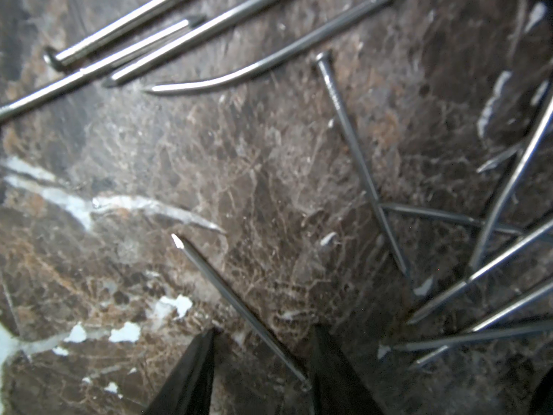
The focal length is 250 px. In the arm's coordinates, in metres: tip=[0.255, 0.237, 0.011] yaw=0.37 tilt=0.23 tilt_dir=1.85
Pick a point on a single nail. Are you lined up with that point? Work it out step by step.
Single nail: at (241, 309)
Going straight down, the gripper lands at: (260, 339)
Gap right in the picture: about -0.007 m
Gap up in the picture: about 0.013 m
Picture right, in the arm's axes = (cos(yaw), sin(yaw)) = (cos(0.37), sin(0.37)) = (0.932, 0.362)
Picture up, in the arm's axes = (-sin(yaw), cos(yaw)) = (-0.362, 0.932)
Move = gap right * picture right + gap up * picture up = -0.007 * (0.932, 0.362) + 0.013 * (-0.362, 0.932) = (-0.011, 0.010) m
Target = tip + move = (0.255, 0.237) + (-0.011, 0.010) = (0.244, 0.247) m
Distance to move = sqrt((-0.011)^2 + 0.010^2) = 0.015 m
Lined up (within 0.02 m)? 0.015 < 0.02, so yes
